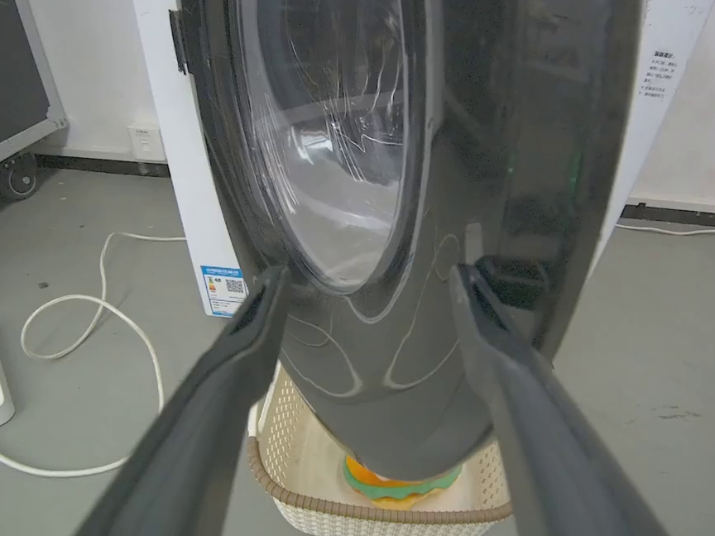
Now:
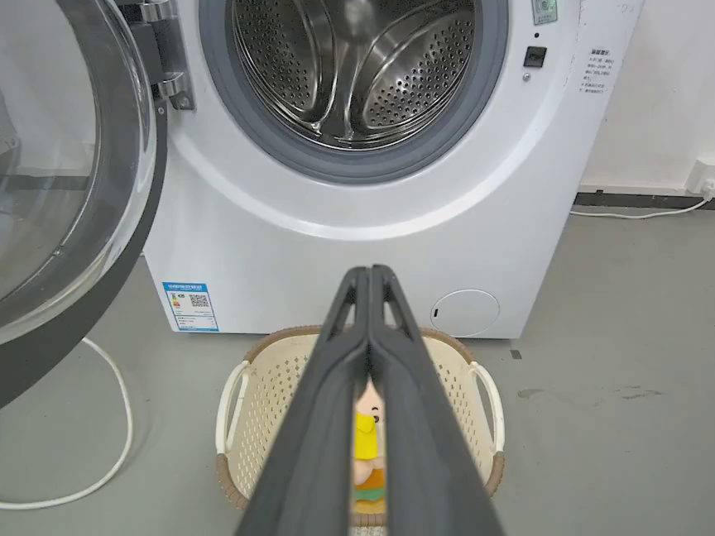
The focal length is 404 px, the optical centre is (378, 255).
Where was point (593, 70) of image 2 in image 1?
[655, 73]
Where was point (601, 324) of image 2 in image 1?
[638, 340]
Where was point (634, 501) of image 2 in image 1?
[667, 525]
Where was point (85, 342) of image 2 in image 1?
[120, 317]
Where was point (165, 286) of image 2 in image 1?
[203, 270]
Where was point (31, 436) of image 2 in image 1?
[65, 405]
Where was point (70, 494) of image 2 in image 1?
[99, 465]
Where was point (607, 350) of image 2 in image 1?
[643, 367]
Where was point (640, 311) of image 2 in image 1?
[681, 330]
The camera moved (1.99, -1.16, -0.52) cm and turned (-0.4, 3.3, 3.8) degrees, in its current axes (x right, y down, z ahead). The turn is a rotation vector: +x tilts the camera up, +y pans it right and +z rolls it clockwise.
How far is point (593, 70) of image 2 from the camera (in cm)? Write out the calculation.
In image 1: (655, 73)
Lens distortion: too large to triangulate
Estimated depth ≈ 43.9 cm
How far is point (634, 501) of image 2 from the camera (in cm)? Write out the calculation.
In image 1: (667, 525)
Lens distortion: too large to triangulate
Estimated depth ≈ 52.1 cm
